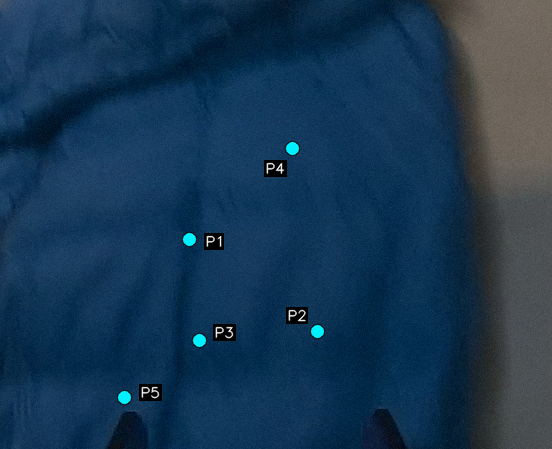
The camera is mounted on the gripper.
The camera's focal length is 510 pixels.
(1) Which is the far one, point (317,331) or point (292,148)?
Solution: Point (292,148)
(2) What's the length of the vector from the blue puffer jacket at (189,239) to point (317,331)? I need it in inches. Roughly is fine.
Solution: Roughly 3 inches
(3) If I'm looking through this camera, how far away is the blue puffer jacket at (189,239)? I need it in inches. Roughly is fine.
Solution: Roughly 8 inches
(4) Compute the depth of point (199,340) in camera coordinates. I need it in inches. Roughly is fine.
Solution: Roughly 7 inches
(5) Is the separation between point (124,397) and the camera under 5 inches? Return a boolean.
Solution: False
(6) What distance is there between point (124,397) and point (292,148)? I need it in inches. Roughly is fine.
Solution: Roughly 5 inches
